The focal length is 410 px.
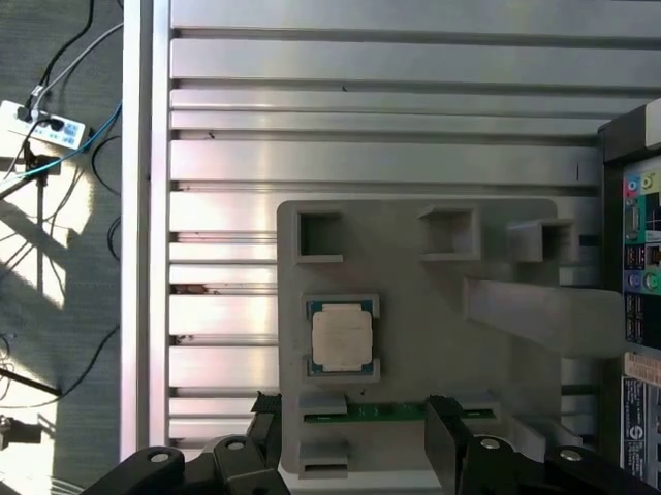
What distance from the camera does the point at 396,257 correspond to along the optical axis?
31.1 cm

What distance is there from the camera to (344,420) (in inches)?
11.18

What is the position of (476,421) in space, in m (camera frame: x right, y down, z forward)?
(0.106, 0.120, 0.291)

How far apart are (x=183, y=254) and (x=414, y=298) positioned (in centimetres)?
18.1

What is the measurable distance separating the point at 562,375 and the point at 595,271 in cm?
8.7

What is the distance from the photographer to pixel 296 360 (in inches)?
12.07

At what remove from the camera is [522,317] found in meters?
0.220

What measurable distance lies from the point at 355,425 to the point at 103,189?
42.60 inches

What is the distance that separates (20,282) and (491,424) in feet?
4.170

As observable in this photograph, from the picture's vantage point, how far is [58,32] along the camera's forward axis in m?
1.129

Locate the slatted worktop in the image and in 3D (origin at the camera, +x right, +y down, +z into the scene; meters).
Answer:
(363, 103), at (0.027, -0.118, 0.320)

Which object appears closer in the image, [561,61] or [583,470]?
[583,470]

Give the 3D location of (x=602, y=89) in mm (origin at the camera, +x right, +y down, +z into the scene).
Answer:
(220, -132, 324)

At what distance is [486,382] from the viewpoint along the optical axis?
314 mm

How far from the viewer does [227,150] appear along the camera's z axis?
31.6cm

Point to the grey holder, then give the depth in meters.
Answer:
(413, 289), 0.312 meters

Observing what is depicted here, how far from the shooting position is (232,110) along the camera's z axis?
31.7 cm

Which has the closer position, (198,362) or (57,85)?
(198,362)

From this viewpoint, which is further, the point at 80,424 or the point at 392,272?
the point at 80,424
